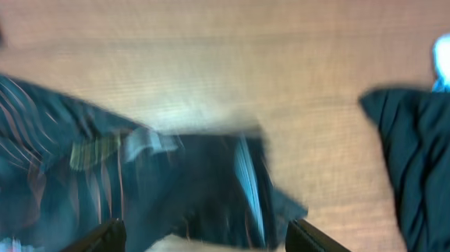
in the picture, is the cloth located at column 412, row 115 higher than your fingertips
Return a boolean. True.
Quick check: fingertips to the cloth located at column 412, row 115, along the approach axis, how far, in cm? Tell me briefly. Still 18.8 cm.
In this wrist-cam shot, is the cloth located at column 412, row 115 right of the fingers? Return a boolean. True
